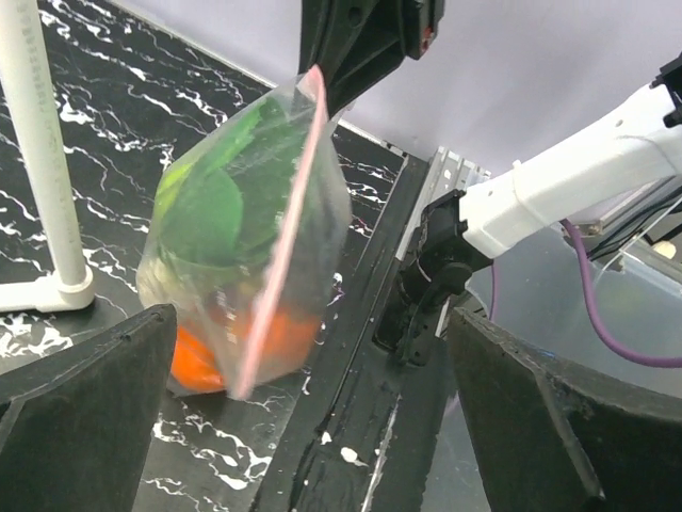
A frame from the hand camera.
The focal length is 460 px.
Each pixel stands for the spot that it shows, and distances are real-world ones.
Now find how far the point at (129, 205) is from the point at (75, 310).

~14.4 centimetres

How far from the camera would you say the point at (622, 362) is?

Around 66.1 centimetres.

quick q: the point at (509, 378) under 7 centimetres from the cam? Return a boolean.

False

Depth to the point at (582, 474), please.

Approximately 7.6 centimetres.

Tell me the distance from the viewpoint to the point at (575, 141).

The point at (575, 141) sits about 39.9 centimetres away.

What depth would a depth sensor at the camera report for the point at (75, 310)?

It's 44.4 centimetres away.

Looking at this photo, is the point at (129, 205) or the point at (299, 91) farther from where the picture was taken?

The point at (129, 205) sits farther back.

dist the point at (622, 362) to the point at (582, 474)?

~69.4 centimetres

